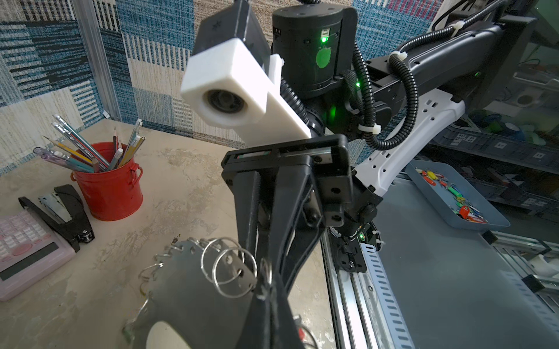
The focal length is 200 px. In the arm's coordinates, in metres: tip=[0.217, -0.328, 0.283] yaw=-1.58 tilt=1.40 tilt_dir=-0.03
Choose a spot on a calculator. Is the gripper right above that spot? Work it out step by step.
Calculator: pixel (35, 251)
Going straight down, the gripper lands: below the picture
Gap right in the picture ≈ -0.328 m
Gap up in the picture ≈ 0.132 m
Picture right, in the arm's axes = (cos(yaw), sin(yaw)) = (cos(-1.58), sin(-1.58)) = (-0.009, -1.000)
Picture up, in the arm's axes = (-sin(yaw), cos(yaw)) = (1.000, -0.009)
Move = gap right × picture right + gap up × picture up = -0.328 × (-0.009, -1.000) + 0.132 × (1.000, -0.009) = (0.135, 0.327) m
Target = tip + move = (0.217, -0.328) + (0.135, 0.327) = (0.352, -0.001) m
Distance to move = √(0.135² + 0.327²) = 0.354 m
Lined up (within 0.02 m)? 0.354 ≥ 0.02, so no
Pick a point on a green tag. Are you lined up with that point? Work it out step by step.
Green tag: pixel (323, 56)
Going straight down, the gripper lands: below the picture
Gap right in the picture ≈ 0.034 m
Gap up in the picture ≈ 0.134 m
Picture right, in the arm's axes = (cos(yaw), sin(yaw)) = (cos(-1.58), sin(-1.58)) = (-0.009, -1.000)
Picture up, in the arm's axes = (-sin(yaw), cos(yaw)) = (1.000, -0.009)
Move = gap right × picture right + gap up × picture up = 0.034 × (-0.009, -1.000) + 0.134 × (1.000, -0.009) = (0.134, -0.035) m
Target = tip + move = (0.217, -0.328) + (0.134, -0.035) = (0.351, -0.363) m
Distance to move = √(0.134² + (-0.035)²) = 0.138 m
Lined up (within 0.02 m)? 0.138 ≥ 0.02, so no
